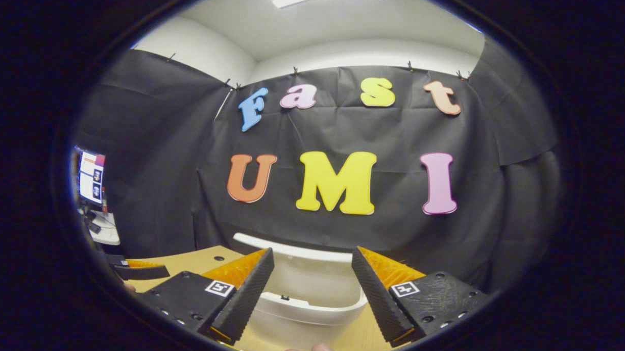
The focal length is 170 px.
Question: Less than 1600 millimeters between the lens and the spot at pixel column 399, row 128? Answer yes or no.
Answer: Yes

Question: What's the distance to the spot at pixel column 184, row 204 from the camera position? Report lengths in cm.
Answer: Its depth is about 83.5 centimeters.

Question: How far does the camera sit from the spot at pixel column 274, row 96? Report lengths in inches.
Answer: That's 38.3 inches.

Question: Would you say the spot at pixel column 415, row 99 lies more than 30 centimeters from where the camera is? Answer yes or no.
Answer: Yes

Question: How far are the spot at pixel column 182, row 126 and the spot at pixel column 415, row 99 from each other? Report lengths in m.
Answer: It's about 1.476 meters.

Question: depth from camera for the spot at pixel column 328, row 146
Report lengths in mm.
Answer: That's 761 millimeters.

